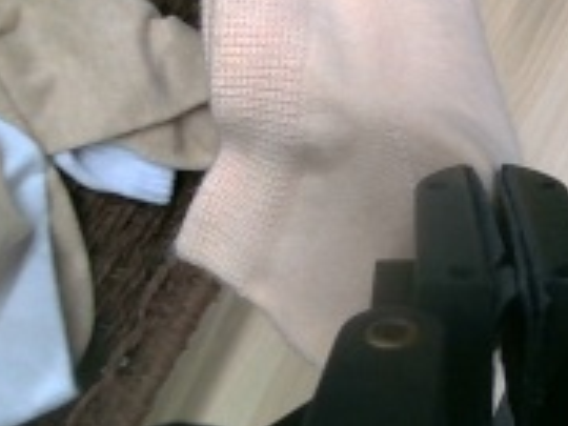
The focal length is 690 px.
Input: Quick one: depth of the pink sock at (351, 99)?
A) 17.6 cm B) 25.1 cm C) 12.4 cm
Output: C) 12.4 cm
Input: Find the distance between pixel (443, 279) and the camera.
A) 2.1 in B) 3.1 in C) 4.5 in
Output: B) 3.1 in
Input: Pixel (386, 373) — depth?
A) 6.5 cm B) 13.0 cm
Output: A) 6.5 cm
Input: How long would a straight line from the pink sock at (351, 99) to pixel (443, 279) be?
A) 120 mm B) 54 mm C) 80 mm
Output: B) 54 mm
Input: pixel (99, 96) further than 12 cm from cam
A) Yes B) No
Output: A) Yes
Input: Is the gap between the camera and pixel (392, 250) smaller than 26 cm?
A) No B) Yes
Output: B) Yes
